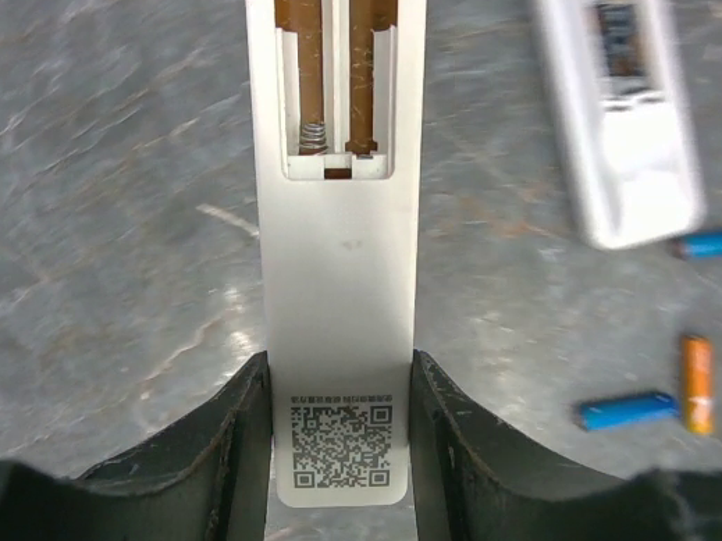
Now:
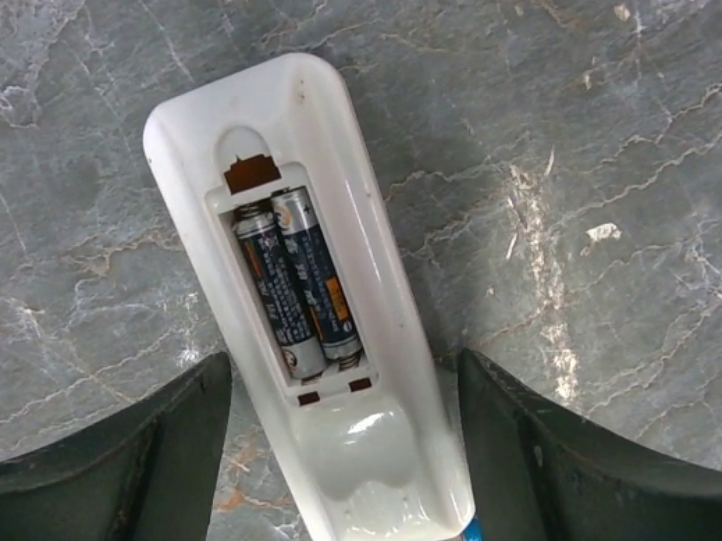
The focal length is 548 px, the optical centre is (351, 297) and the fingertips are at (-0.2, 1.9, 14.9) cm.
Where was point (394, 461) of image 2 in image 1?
[669, 154]
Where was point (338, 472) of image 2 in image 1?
[630, 163]
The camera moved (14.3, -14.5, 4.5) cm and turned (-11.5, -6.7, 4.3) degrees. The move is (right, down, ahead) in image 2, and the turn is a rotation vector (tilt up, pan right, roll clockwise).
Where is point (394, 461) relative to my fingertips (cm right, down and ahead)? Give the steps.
In image 1: (669, 154)
Lens distortion: small
With the camera's turn undone = (669, 154) rotated by (11.5, 6.7, -4.3) degrees = (776, -21)
Shift in y = -21 - 461 = -482 px
Pixels from centre = -21 - 297 = -318 px
Depth = (focal length × move down - pixels from centre × move ahead) / shift = (548 × (-14.5) - (-318) × 4.5) / (-482) = (-7946 - (-1431)) / (-482) = -6515 / (-482) = 13.5 cm
Right of the camera = (x - centre x) × depth / focal length = (394 - 351) × 13.5 / 548 = 1.1 cm
Down from the camera = (y - centre y) × depth / focal length = (461 - 297) × 13.5 / 548 = 4.0 cm
Offset = (right, down, depth) - fingertips = (1.1, 4.0, 13.5) - (-0.2, 1.9, 14.9) = (1.3, 2.1, -1.4) cm
Between the fingers? maybe
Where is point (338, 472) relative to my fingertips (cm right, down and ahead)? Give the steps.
In image 1: (630, 163)
Lens distortion: small
With the camera's turn undone = (630, 163) rotated by (11.5, 6.7, -4.3) degrees = (727, -4)
Shift in y = -4 - 472 = -476 px
Pixels from centre = -4 - 297 = -301 px
Depth = (focal length × move down - pixels from centre × move ahead) / shift = (548 × (-14.5) - (-301) × 4.5) / (-476) = (-7946 - (-1354.5)) / (-476) = -6591.5 / (-476) = 13.8 cm
Right of the camera = (x - centre x) × depth / focal length = (338 - 351) × 13.8 / 548 = -0.3 cm
Down from the camera = (y - centre y) × depth / focal length = (472 - 297) × 13.8 / 548 = 4.4 cm
Offset = (right, down, depth) - fingertips = (-0.3, 4.4, 13.8) - (-0.2, 1.9, 14.9) = (-0.1, 2.5, -1.1) cm
Between the fingers? maybe
